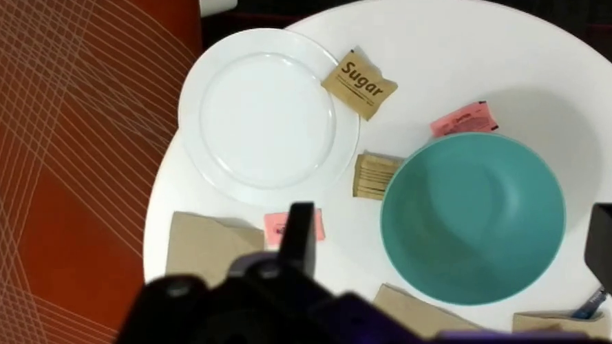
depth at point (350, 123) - 20 inches
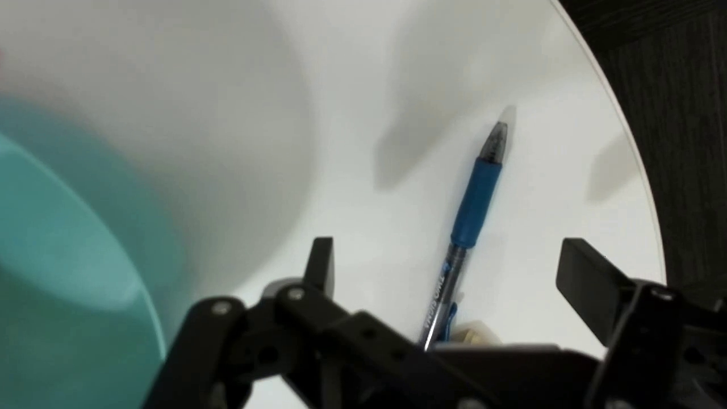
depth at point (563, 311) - 8 inches
